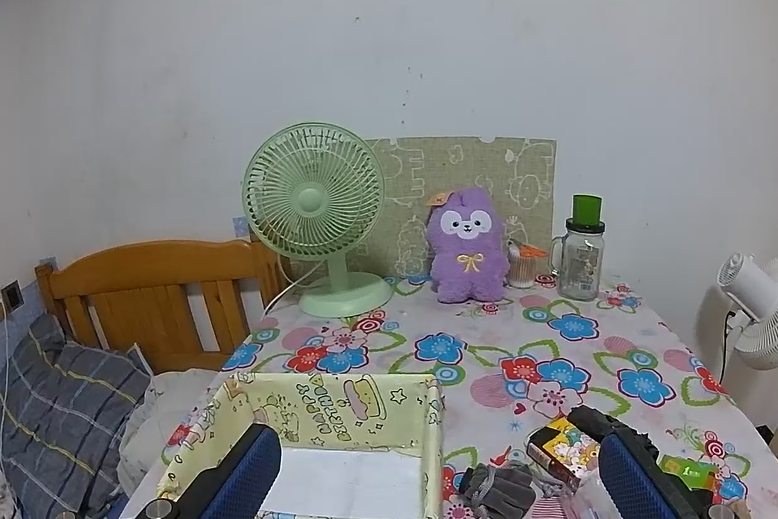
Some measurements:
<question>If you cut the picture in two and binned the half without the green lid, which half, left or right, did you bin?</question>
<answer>left</answer>
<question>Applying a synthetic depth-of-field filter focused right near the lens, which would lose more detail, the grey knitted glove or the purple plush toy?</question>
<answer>the purple plush toy</answer>
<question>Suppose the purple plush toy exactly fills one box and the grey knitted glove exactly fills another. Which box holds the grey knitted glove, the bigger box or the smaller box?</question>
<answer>the smaller box</answer>
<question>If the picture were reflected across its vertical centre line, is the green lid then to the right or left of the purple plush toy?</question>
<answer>left</answer>
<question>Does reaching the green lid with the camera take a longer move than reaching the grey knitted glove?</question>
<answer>yes</answer>
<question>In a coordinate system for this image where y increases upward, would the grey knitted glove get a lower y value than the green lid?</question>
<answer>yes</answer>
